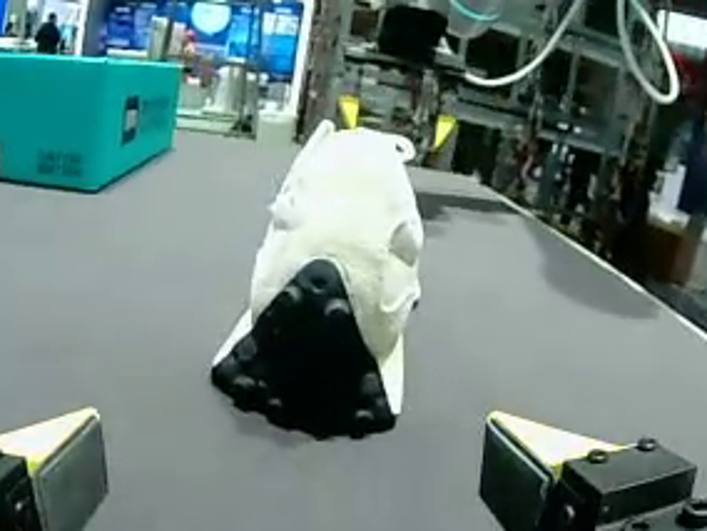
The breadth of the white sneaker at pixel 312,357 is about 7 cm.
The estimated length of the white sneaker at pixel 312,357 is 13 cm.
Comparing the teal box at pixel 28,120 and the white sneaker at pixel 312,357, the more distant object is the teal box.
